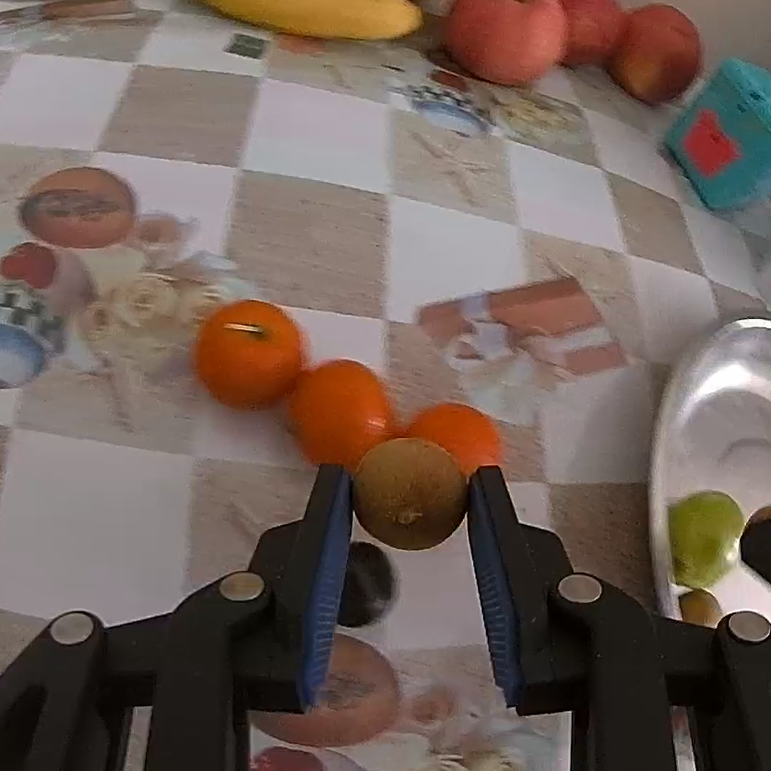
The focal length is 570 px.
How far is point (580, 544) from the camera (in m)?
0.206
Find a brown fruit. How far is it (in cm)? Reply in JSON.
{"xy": [410, 491], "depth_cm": 11.4}
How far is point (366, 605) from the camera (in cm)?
15.5
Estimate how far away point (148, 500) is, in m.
0.164
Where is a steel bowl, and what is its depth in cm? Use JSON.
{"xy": [764, 421], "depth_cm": 27.1}
